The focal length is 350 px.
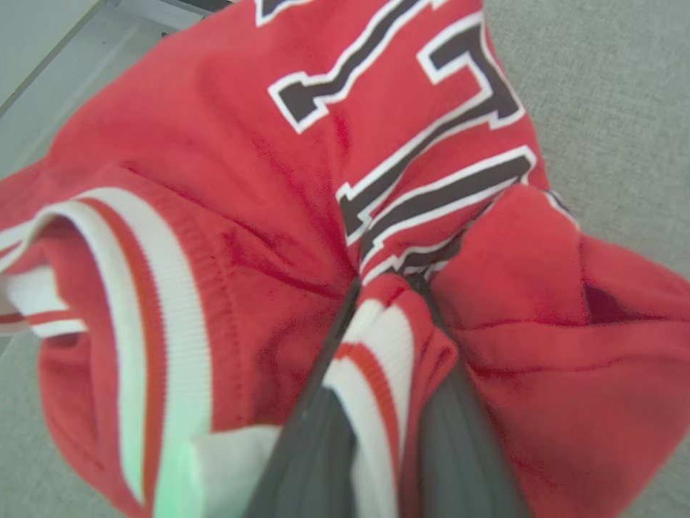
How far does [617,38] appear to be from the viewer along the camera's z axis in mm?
127

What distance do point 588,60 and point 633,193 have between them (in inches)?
2.31

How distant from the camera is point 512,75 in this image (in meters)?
0.127

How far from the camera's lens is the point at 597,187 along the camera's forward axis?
108 mm

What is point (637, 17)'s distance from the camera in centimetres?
13.0

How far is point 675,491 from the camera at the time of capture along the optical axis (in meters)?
0.078

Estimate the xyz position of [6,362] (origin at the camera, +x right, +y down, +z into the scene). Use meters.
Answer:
(-0.119, 0.036, 0.127)

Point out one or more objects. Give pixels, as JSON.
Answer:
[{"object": "garment", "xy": [226, 180]}]

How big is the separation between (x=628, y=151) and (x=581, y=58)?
0.144 ft

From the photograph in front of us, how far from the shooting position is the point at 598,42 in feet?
0.420

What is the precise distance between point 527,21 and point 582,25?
2.2cm

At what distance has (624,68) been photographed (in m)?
0.122

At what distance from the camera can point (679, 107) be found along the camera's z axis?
0.113m

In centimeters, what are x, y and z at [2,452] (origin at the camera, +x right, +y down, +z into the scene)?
(-11.5, 6.5, 11.8)

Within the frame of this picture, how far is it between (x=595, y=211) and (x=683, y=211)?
2.9cm
